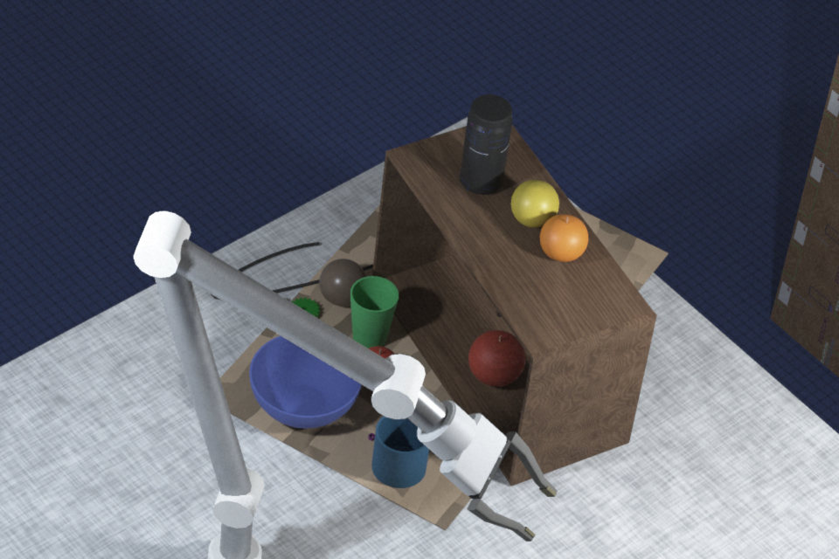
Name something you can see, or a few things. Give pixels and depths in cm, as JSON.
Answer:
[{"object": "jar", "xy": [486, 144], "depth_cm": 407.6}, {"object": "bowl", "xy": [299, 385], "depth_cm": 424.1}]

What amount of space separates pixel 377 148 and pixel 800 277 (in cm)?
90.5

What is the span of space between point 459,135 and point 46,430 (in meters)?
0.717

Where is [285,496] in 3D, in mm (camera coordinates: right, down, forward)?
(-186, 301, 4110)

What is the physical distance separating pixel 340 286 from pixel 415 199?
16.7 centimetres

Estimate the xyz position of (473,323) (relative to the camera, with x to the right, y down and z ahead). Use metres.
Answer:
(0.079, 0.065, 4.349)

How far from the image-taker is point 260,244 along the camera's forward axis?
443.1cm

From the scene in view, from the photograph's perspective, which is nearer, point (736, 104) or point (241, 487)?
point (241, 487)

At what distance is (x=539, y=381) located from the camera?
4.002 m

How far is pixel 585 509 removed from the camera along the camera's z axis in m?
4.140

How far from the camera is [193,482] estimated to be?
13.492 feet

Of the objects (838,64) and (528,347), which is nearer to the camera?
(528,347)

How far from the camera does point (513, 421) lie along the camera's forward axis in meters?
4.228

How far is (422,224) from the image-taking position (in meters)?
4.349

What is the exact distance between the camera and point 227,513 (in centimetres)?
389.5

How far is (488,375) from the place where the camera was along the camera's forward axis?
4.224 metres

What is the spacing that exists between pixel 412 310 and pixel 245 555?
54.5cm
